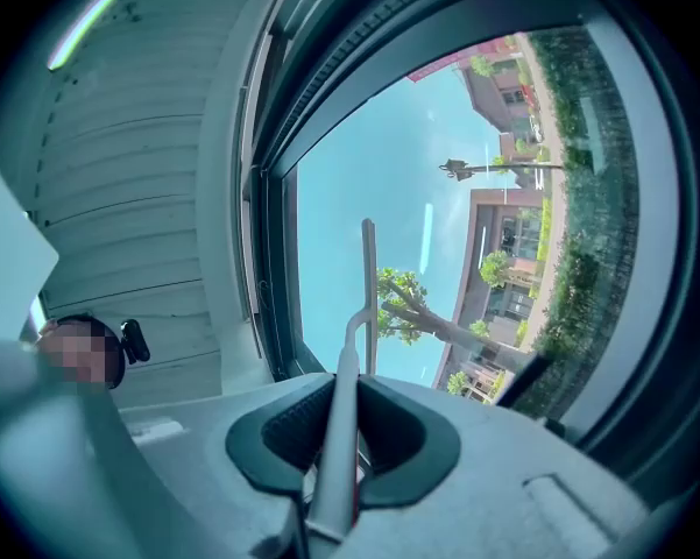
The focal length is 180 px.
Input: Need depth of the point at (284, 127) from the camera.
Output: 0.271 meters
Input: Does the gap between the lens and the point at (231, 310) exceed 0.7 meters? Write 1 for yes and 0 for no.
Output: 1
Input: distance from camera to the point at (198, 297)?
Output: 1.194 meters
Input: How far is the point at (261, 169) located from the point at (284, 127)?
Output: 0.251 meters
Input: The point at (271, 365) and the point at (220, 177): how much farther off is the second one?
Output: 0.270 meters
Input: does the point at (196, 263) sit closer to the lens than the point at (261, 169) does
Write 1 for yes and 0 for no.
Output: 0
